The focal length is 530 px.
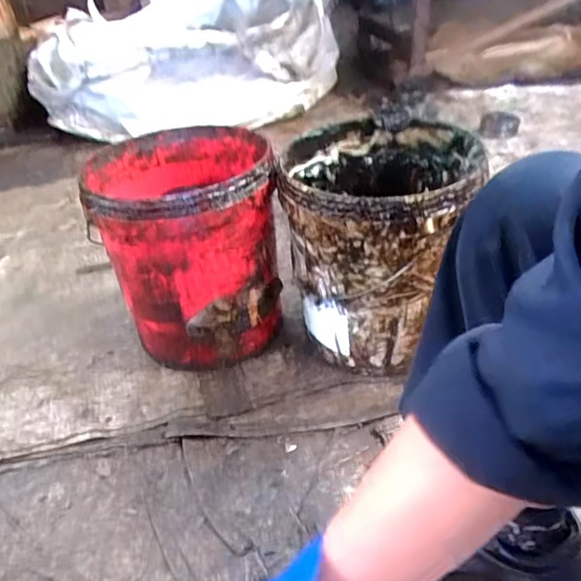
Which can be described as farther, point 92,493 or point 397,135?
point 397,135

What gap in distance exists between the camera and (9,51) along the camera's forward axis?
197.4cm

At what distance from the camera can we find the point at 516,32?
1.866m

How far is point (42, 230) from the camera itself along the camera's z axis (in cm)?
141.6

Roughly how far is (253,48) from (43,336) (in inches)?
45.09

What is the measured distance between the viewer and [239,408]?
83.1 centimetres

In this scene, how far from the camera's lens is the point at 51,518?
71.3 centimetres

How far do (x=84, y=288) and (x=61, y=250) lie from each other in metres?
0.204

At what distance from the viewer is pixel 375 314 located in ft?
2.566

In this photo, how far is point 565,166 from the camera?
0.371 metres

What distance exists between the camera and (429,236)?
2.292ft

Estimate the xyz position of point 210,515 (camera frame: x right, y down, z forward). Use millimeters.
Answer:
(-105, 296, 696)

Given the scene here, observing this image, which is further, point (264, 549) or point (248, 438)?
point (248, 438)

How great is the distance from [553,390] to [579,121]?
5.042ft

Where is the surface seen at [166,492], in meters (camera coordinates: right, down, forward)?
(-0.171, 0.280, 0.735)

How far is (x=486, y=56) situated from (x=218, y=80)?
36.72 inches

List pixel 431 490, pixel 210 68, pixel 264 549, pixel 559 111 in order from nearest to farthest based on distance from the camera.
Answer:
pixel 431 490 → pixel 264 549 → pixel 559 111 → pixel 210 68

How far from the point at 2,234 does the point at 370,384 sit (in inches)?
43.46

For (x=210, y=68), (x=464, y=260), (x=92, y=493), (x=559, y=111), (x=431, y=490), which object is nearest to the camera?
(x=431, y=490)

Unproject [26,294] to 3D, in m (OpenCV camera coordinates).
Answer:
(-0.572, 0.008, 1.145)

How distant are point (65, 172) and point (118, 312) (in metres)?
0.959

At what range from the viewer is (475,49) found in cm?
181.8

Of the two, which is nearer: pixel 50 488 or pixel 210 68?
pixel 50 488
